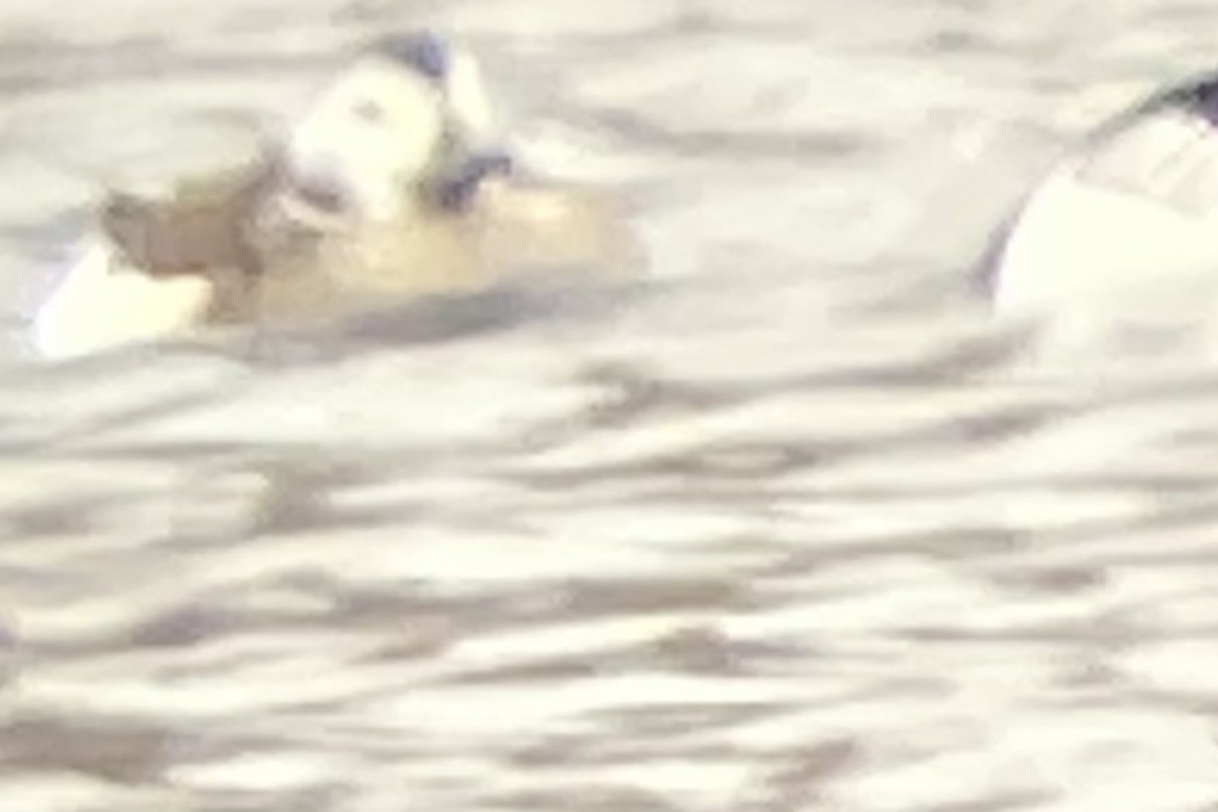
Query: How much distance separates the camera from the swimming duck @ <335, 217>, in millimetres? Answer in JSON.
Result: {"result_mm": 2876}
